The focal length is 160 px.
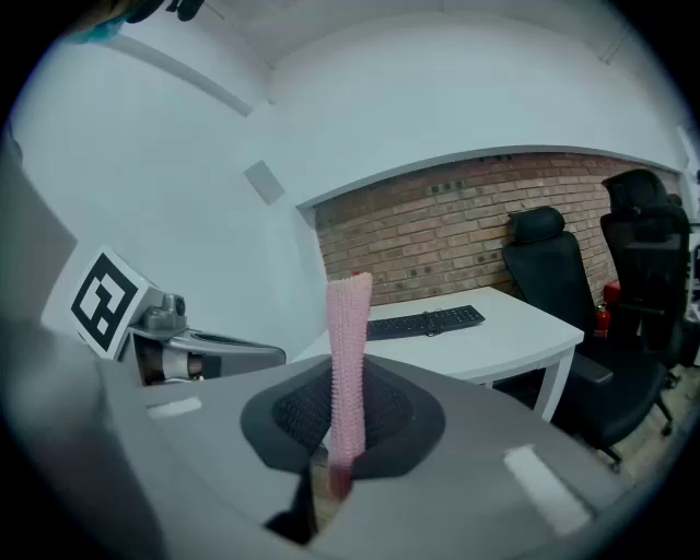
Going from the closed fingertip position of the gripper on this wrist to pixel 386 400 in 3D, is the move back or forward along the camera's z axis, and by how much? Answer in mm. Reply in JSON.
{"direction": "back", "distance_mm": 40}

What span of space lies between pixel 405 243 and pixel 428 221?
0.554 feet

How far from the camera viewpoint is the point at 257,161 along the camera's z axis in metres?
0.735

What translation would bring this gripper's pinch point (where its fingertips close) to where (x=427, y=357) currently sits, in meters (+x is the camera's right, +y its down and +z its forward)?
(0.196, 0.148, 0.258)

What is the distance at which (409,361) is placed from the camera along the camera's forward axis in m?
0.369

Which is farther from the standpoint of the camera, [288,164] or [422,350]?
[288,164]

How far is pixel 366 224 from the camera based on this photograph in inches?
35.92

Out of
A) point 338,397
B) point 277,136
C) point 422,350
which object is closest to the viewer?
point 338,397

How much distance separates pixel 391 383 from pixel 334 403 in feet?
0.136

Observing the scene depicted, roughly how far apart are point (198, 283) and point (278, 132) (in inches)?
39.86

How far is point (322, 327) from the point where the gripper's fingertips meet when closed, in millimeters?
860

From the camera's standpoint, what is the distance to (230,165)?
1.993 feet

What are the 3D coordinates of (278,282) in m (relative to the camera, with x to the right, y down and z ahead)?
(-0.339, 0.030, 0.737)

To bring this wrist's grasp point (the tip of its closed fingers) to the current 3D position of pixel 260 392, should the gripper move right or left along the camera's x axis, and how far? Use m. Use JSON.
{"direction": "left", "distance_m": 0.027}

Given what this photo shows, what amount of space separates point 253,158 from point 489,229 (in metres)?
1.345

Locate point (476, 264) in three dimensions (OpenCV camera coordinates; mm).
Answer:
(651, -63, 737)

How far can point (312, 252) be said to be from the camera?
3.145 ft

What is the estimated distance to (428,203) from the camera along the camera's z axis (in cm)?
78.8

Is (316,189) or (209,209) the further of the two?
(316,189)

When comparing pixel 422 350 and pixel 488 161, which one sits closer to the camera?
pixel 422 350

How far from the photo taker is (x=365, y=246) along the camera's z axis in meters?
0.929

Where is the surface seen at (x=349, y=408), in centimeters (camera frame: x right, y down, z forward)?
(-0.1, 7.7, 8.1)

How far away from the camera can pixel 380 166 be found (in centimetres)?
70.3

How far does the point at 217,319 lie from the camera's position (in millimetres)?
475

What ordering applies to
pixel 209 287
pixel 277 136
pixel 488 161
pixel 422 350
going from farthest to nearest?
pixel 277 136
pixel 488 161
pixel 209 287
pixel 422 350

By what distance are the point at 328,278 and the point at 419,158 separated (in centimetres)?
82.4

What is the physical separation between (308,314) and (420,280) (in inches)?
24.50
